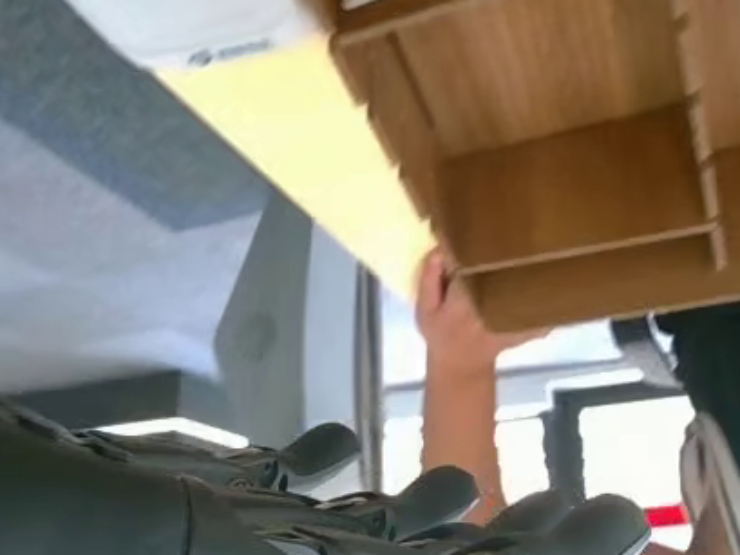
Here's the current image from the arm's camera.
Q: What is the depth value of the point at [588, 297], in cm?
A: 30.2
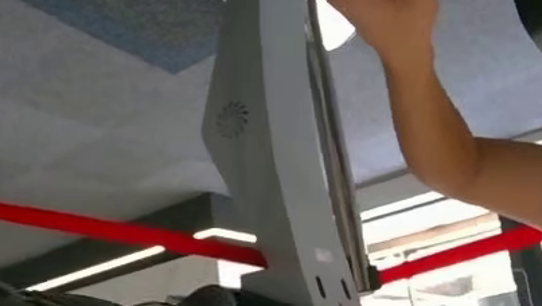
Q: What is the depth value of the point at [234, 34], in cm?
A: 143.6
